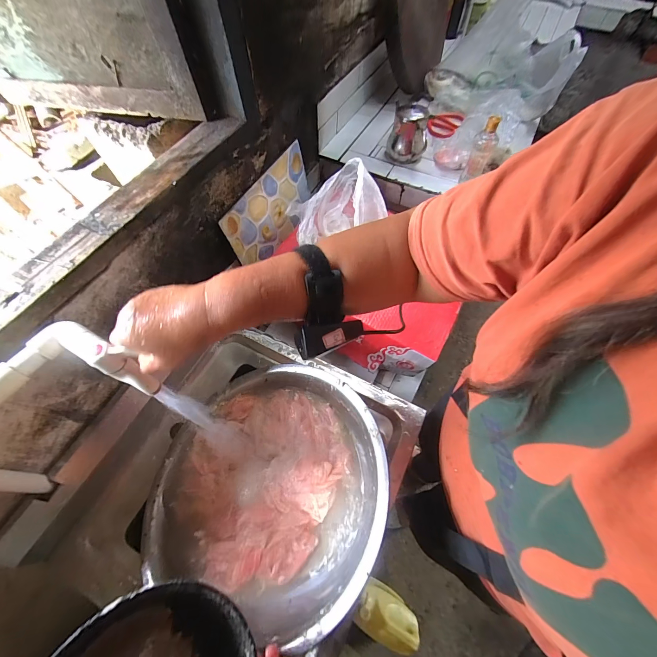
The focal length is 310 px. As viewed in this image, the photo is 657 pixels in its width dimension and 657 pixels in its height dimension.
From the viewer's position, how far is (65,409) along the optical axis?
0.47 m

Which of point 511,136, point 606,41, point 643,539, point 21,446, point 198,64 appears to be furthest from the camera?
point 606,41

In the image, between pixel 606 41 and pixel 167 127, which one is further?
pixel 606 41

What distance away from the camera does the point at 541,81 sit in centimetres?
76.8

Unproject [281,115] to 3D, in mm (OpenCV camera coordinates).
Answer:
(-96, -435, 626)

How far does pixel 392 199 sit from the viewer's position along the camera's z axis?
838 millimetres

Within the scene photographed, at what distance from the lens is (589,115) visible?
20.3 cm

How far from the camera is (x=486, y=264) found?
0.825 ft

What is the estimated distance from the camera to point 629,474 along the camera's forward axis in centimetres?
17.0

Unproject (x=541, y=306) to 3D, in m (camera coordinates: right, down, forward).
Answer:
(0.160, -0.017, 0.231)

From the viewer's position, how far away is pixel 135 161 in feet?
2.06

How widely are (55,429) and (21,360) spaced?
0.572ft

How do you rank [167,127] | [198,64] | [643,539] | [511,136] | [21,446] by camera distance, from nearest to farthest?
[643,539] < [21,446] < [198,64] < [167,127] < [511,136]

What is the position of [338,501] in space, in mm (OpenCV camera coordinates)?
(17, 297, 526)

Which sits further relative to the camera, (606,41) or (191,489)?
(606,41)

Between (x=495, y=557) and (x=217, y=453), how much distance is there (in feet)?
1.47

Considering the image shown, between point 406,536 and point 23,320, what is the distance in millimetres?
1252

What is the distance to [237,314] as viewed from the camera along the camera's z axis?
27.8 cm

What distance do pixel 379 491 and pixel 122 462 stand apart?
1.526 feet

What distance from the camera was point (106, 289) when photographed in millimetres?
443

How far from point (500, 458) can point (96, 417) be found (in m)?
0.60

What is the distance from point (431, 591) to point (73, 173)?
1740mm

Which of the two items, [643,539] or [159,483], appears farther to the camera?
[159,483]
